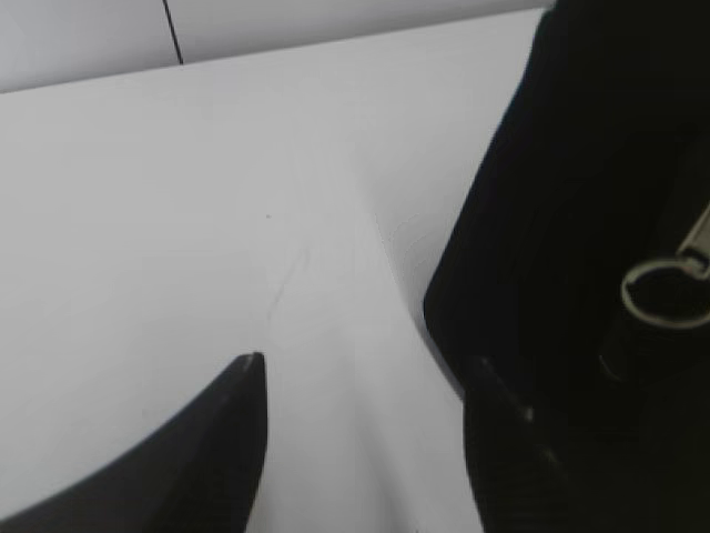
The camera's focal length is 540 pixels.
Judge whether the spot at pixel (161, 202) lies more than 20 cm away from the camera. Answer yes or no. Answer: Yes
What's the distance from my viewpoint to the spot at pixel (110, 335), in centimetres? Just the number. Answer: 25.9
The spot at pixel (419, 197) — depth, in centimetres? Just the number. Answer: 33.8
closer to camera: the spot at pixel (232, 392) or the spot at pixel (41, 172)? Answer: spot at pixel (232, 392)
